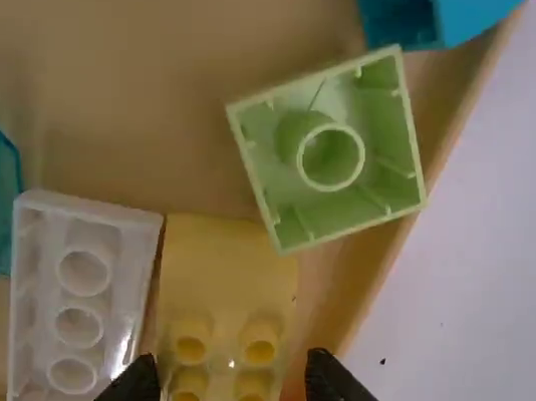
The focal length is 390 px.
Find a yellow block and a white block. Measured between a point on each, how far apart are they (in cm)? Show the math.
Yellow block: at (224, 258), depth ~ 8.5 cm
White block: at (78, 307), depth ~ 9.8 cm
Gap in the image plane ~ 3.9 cm
Depth gap = 9.8 - 8.5 = 1.3 cm
Total distance = sqrt(gap in the image plane**2 + depth gap**2) = sqrt(3.9**2 + 1.3**2) = 4.1 cm
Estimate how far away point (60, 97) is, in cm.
9.0
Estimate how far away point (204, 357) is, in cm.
8.6
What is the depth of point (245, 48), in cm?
8.7
